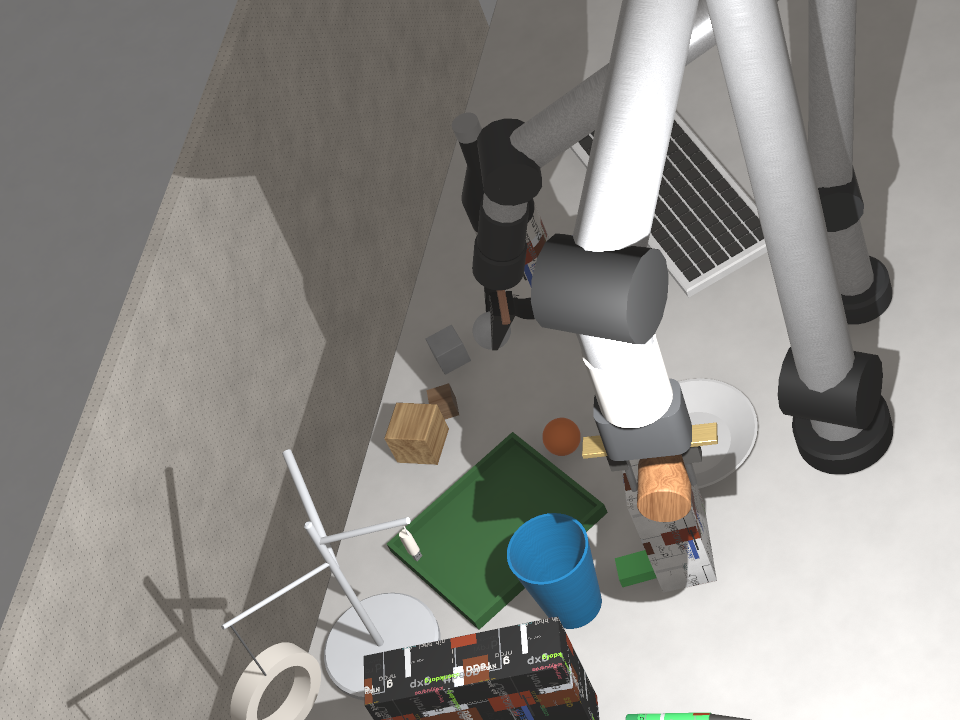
Is the block near column 634, row 568 in excess of 2 m from the lens?
yep

Hey, which is nearer the camera, the cylinder near column 663, row 488 or the cube near column 444, row 400?
cylinder

How far does the spot at column 457, row 379 lie from the point of view of this shot? [meters]
2.74

